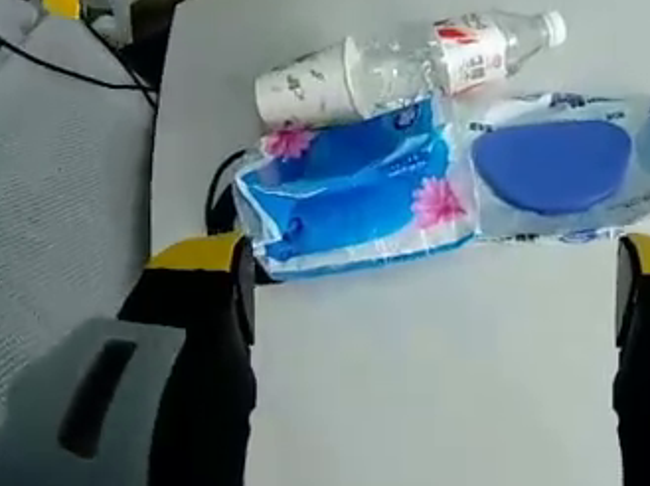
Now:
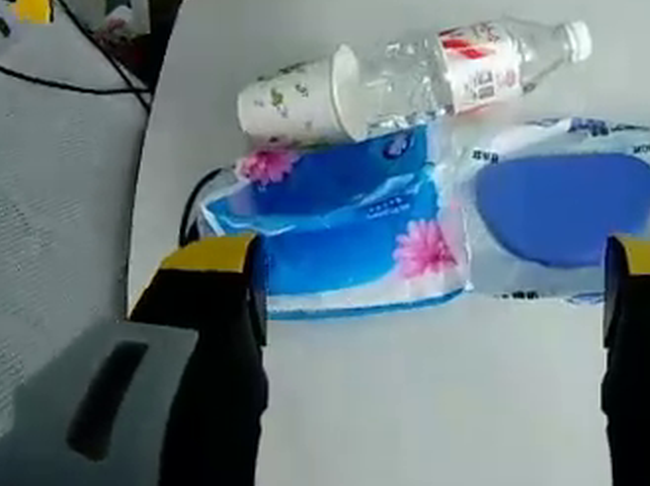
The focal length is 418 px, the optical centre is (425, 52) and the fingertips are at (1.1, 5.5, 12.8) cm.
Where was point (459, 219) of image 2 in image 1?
[467, 173]
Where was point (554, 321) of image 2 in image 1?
[551, 257]
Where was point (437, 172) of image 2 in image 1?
[447, 132]
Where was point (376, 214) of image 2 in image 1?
[396, 171]
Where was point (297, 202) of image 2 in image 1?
[320, 171]
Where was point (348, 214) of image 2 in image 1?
[372, 172]
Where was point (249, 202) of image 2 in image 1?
[276, 174]
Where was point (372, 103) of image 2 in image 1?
[378, 86]
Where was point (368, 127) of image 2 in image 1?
[375, 107]
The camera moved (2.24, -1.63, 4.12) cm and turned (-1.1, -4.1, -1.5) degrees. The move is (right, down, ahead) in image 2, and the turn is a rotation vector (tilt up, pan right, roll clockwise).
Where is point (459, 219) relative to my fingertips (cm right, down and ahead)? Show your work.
Match in image 1: (467, 173)
Lens distortion: too large to triangulate
Estimated depth ≈ 19.5 cm
Right of the camera ≈ 1.7 cm
Down from the camera ≈ 8.3 cm
From the fingertips = (right, down, depth) − fingertips = (1.7, 8.3, 19.5) − (1.1, 5.5, 12.8) = (0.6, 2.8, 6.7) cm
Between the fingers? no
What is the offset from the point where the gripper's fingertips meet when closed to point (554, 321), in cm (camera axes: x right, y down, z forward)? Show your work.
Match in image 1: (551, 257)
Lens distortion: too large to triangulate
Estimated depth ≈ 17.5 cm
Right of the camera ≈ 6.6 cm
Down from the camera ≈ 13.8 cm
From the fingertips = (right, down, depth) − fingertips = (6.6, 13.8, 17.5) − (1.1, 5.5, 12.8) = (5.5, 8.3, 4.7) cm
Between the fingers? no
